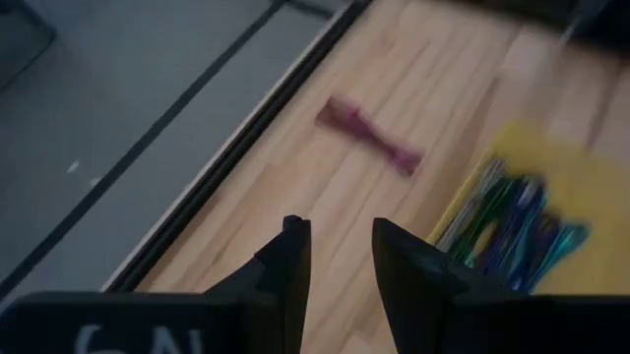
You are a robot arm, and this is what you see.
Input: Sideways adjustment for the yellow tray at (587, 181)?
Output: Right 322 mm.
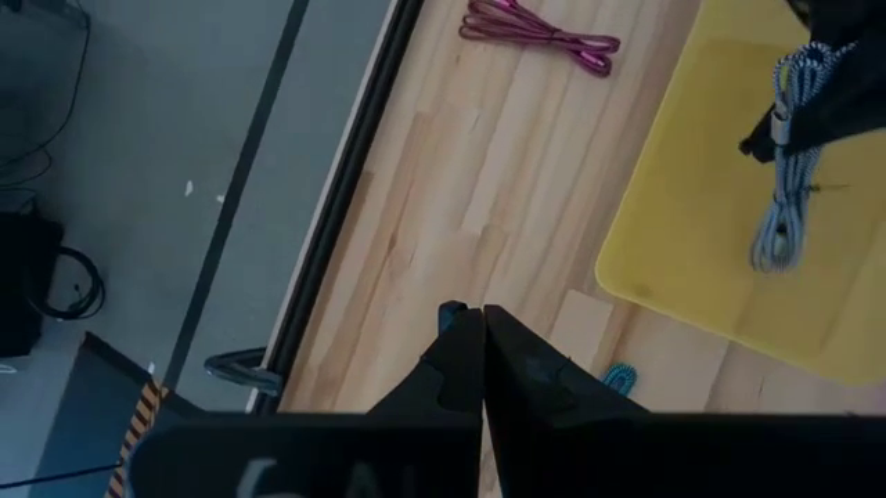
Input: Sideways adjustment for the yellow tray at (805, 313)?
Output: Right 271 mm.
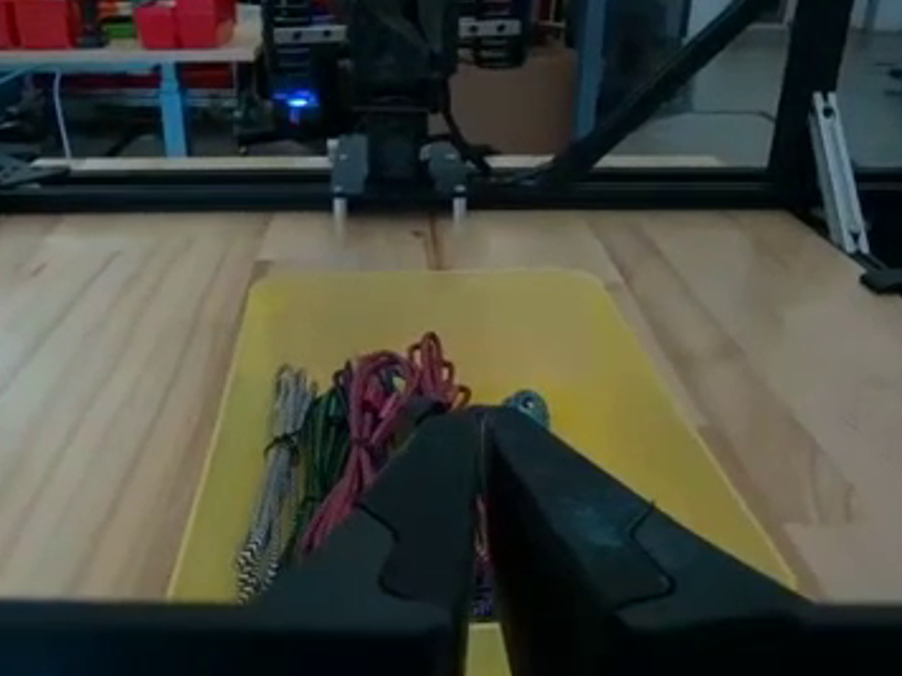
Input: Sideways adjustment for the yellow tray at (530, 327)?
Output: Right 53 mm.
